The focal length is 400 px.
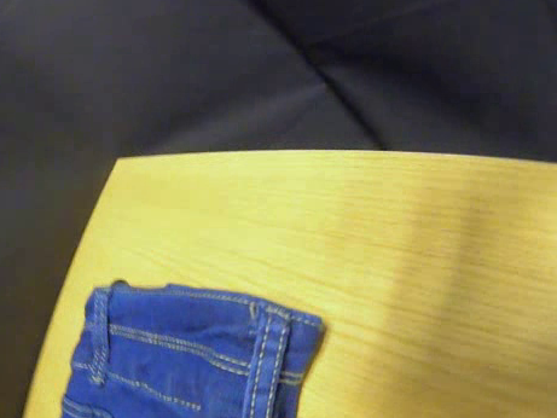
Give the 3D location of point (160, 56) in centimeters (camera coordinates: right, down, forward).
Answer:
(-12.3, -19.8, 38.6)

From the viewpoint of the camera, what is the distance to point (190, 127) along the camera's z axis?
0.449 m

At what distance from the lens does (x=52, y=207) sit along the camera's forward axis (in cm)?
33.4

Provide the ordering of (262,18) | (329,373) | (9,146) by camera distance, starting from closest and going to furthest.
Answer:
1. (329,373)
2. (9,146)
3. (262,18)

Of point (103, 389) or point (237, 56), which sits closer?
point (103, 389)

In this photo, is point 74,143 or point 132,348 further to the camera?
point 74,143

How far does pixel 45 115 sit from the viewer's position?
0.313 meters

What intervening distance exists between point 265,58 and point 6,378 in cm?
50.6

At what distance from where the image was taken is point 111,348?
17.9 centimetres

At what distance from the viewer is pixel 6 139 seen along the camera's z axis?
285 mm

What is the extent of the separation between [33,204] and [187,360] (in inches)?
10.53

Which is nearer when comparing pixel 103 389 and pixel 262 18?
pixel 103 389

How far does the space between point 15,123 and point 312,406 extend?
13.81 inches

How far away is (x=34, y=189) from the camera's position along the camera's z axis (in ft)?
1.035

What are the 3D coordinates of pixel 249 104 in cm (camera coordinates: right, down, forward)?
(-3.3, -14.9, 46.7)

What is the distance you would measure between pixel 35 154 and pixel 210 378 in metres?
0.300

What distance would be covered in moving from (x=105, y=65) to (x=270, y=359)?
365mm

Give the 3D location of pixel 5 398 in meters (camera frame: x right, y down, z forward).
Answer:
(-0.285, 0.216, 0.283)

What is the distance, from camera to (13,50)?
0.271 m

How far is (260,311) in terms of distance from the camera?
0.149m

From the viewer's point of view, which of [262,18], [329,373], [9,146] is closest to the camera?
[329,373]

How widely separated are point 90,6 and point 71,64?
7.9 cm

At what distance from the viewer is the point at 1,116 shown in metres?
0.277
